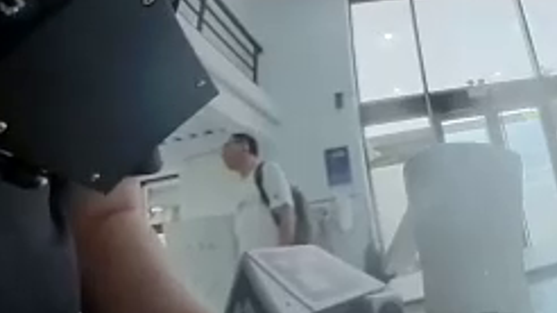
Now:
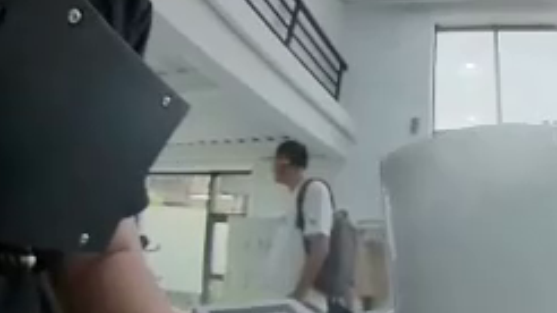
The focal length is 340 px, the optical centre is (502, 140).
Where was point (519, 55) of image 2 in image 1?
[437, 19]
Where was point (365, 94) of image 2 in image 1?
[284, 74]
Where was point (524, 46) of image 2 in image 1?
[440, 10]
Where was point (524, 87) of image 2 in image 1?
[445, 51]
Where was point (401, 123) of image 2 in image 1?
[325, 100]
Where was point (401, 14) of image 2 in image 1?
out of view
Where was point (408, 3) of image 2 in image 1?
out of view
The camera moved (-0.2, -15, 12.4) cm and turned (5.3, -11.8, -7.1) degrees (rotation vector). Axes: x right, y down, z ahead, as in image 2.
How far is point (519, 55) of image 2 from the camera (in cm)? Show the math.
Match in image 1: (437, 19)
Lens distortion: small
Corrected for the turn = (437, 19) rotated by (-5.3, 11.8, 7.1) degrees = (521, 52)
Shift in y = 52 - 55 = -3 px, too small to triangulate
Estimated depth ~ 628.6 cm
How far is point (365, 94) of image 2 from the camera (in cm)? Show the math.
Match in image 1: (284, 74)
Lens distortion: too large to triangulate
Estimated depth ~ 551.7 cm
